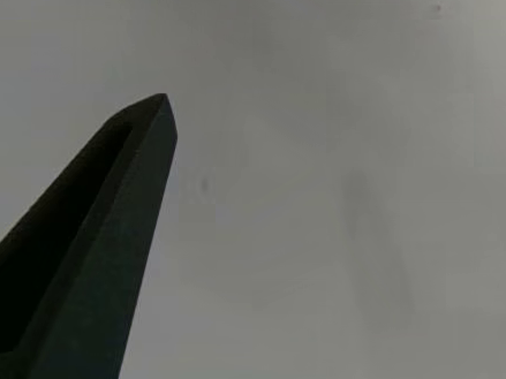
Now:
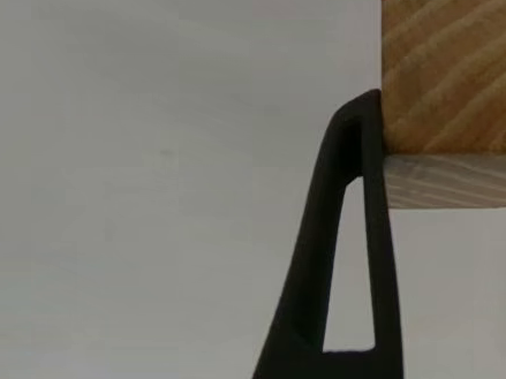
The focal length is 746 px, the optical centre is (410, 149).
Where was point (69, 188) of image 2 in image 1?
[298, 21]
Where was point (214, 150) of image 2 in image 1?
[456, 16]
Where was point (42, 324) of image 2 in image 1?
[208, 170]
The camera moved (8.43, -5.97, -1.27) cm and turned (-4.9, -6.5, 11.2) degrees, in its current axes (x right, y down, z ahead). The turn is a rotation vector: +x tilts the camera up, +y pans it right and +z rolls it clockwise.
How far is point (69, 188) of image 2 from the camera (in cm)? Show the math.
Same point in image 1: (298, 21)
Lens distortion: small
Without the rotation = (298, 21) rotated by (4.9, 6.5, -11.2) degrees = (353, -27)
Parallax in x = 353 - 69 = 284 px
Pixels from centre = 353 - 410 = -57 px
Depth = (focal length * move right - pixels from centre * move ahead) / parallax = (746 * 8.43 - (-57) * (-1.27)) / 284 = (6288.78 - 72.39) / 284 = 6216.39 / 284 = 21.9 cm
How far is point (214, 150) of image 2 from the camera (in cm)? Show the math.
Same point in image 1: (456, 16)
Lens distortion: small
Without the rotation = (456, 16) rotated by (4.9, 6.5, -11.2) degrees = (509, -68)
Parallax in x = 509 - 214 = 295 px
Pixels from centre = 509 - 410 = 99 px
Depth = (focal length * move right - pixels from centre * move ahead) / parallax = (746 * 8.43 - 99 * (-1.27)) / 295 = (6288.78 - (-125.73)) / 295 = 6414.51 / 295 = 21.7 cm
